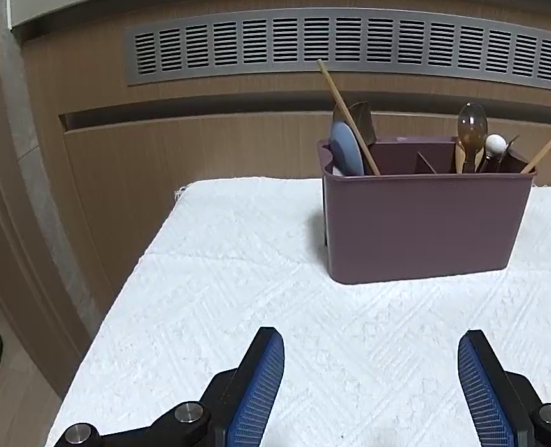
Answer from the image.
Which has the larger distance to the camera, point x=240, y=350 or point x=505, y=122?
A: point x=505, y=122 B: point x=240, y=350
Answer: A: point x=505, y=122
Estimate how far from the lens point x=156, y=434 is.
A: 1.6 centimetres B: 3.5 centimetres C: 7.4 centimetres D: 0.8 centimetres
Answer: C: 7.4 centimetres
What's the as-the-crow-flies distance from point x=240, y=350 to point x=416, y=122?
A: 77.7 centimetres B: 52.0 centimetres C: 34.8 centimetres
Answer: C: 34.8 centimetres
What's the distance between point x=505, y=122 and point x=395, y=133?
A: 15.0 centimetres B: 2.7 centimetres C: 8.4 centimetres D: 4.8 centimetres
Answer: A: 15.0 centimetres
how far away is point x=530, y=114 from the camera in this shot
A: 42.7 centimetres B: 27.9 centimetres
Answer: A: 42.7 centimetres
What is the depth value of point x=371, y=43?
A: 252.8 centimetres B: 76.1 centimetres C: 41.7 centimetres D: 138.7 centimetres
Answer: C: 41.7 centimetres
